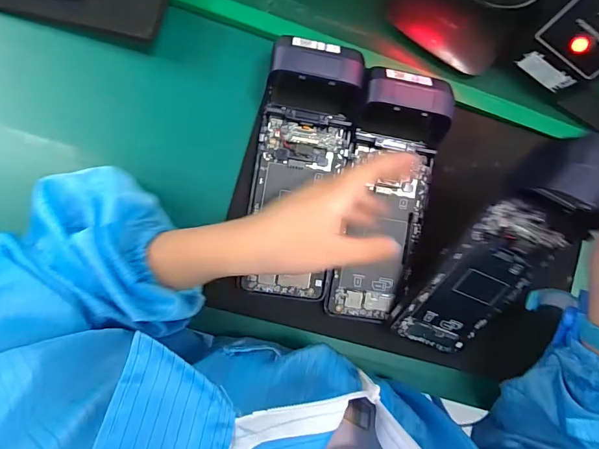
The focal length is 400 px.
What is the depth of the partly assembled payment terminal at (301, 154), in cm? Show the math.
Edge pixels: (323, 42), (273, 294)
Actual size ≈ 22.2 cm
Size in pixels = √((323 − 273)² + (294 − 42)²) = 257 px
Depth = focal length × actual size / size in pixels = 400 × 22.2 / 257 = 34.6 cm
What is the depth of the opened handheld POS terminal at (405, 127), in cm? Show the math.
Edge pixels: (415, 73), (356, 318)
Actual size ≈ 23.3 cm
Size in pixels = √((415 − 356)² + (318 − 73)²) = 252 px
Depth = focal length × actual size / size in pixels = 400 × 23.3 / 252 = 37.0 cm
